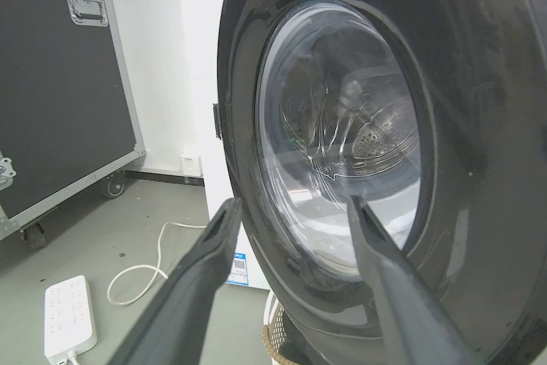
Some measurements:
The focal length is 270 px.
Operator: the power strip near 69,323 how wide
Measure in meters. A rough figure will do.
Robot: 0.11 m.
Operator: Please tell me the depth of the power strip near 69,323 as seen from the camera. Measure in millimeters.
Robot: 599 mm.
